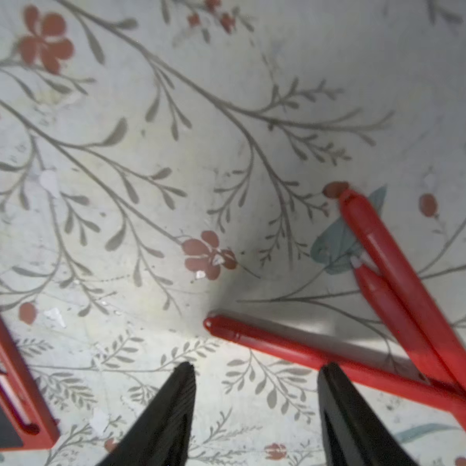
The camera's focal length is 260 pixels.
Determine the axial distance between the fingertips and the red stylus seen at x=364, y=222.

1.4cm

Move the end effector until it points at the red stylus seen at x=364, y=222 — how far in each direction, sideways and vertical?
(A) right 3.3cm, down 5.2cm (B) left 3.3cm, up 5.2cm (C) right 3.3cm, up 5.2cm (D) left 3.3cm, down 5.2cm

C

